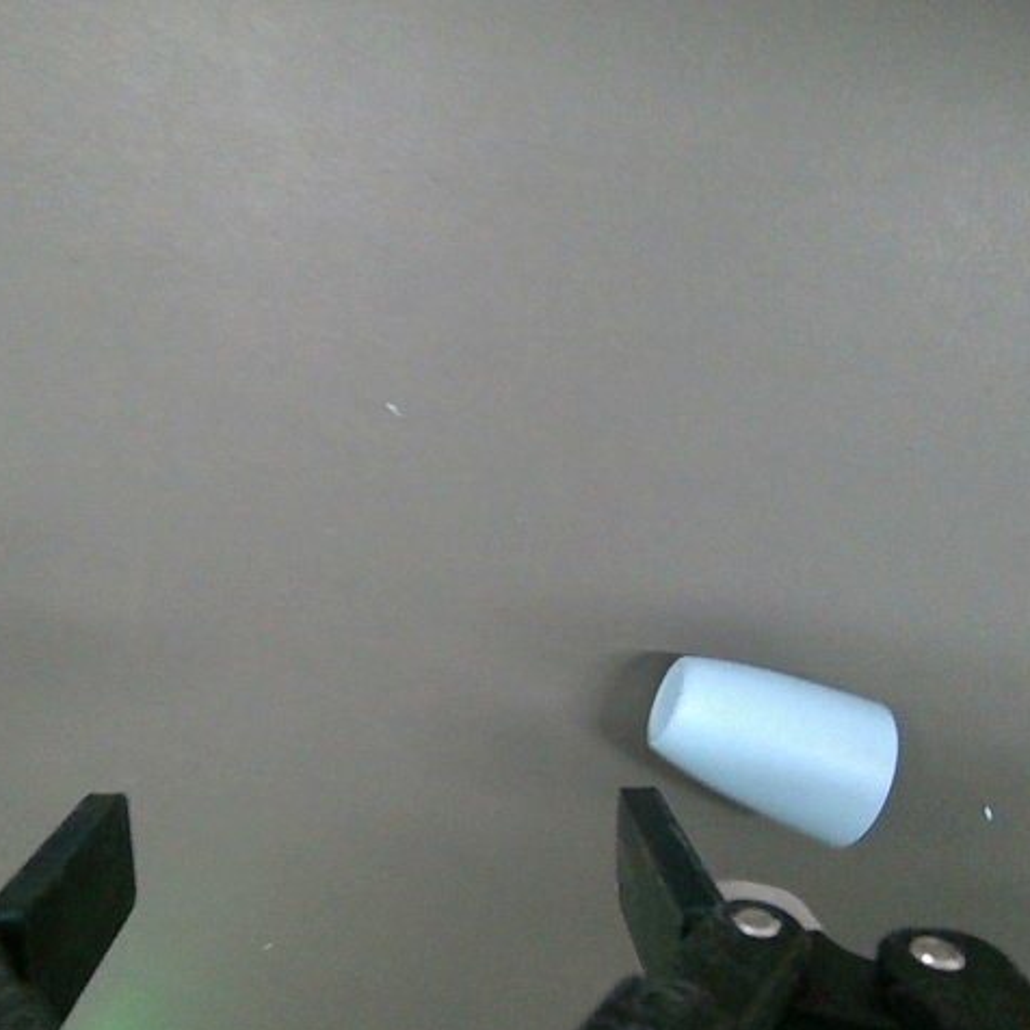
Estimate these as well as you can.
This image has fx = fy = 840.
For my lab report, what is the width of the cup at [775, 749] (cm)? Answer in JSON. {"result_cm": 6.9}
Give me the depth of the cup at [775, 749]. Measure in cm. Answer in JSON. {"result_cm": 40.6}
